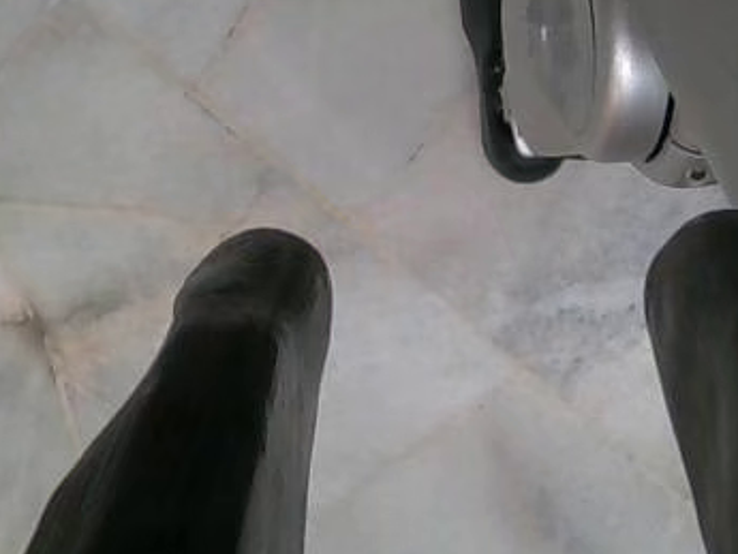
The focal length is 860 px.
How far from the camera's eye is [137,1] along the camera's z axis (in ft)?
1.83

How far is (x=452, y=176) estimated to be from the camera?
58.3cm

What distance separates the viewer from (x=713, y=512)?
0.08 meters

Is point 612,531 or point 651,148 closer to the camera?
point 651,148

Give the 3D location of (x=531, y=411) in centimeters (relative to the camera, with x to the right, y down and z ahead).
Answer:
(12.2, 10.1, 64.4)

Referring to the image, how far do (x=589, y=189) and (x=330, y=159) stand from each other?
0.582ft

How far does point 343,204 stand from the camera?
59.7 cm

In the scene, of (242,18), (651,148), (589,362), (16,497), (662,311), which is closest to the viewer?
(662,311)

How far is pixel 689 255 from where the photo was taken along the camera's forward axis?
0.09 metres

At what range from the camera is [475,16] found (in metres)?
0.53

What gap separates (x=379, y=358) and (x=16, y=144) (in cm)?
29.4

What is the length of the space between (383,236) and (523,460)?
0.682 ft

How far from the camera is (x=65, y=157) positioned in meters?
0.60

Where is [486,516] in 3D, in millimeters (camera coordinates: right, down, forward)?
(93, 188, 681)

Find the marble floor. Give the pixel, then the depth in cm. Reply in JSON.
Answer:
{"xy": [63, 35], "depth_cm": 56.9}

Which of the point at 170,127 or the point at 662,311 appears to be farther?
the point at 170,127

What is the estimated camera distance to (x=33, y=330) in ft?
2.14

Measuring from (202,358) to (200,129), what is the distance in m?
0.53
